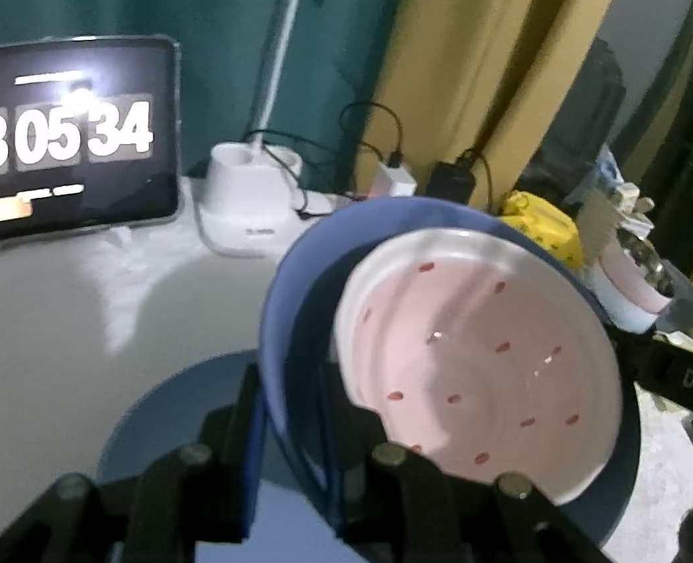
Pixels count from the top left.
I'm trying to figure out if the surface at [91, 180] or the surface at [299, 194] is closer to the camera. Which?
The surface at [91, 180].
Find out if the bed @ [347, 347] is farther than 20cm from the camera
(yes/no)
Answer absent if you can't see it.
absent
Quick one: the surface at [563, 38] nearer the lens than the blue plate @ [287, 311]? (yes/no)
Answer absent if you can't see it.
No.
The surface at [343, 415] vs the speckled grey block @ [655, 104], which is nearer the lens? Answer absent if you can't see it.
absent
